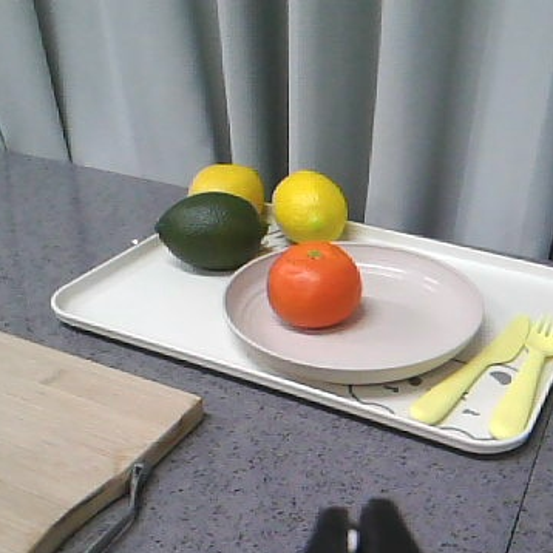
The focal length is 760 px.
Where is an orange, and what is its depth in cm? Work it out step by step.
Pixel: (314, 278)
Opposite edges: (268, 284), (362, 284)
Size in the image = 362 - 268 = 94 px
Real size ≈ 7.0 cm
Distance from the camera = focal length * real size / size in the image = 760 * 7.0 / 94 = 56.6 cm
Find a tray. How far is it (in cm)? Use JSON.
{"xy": [142, 300], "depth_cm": 60.8}
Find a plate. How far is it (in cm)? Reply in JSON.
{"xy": [420, 312], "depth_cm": 61.3}
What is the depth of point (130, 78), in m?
0.793
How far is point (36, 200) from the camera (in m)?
0.771
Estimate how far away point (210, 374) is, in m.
0.533
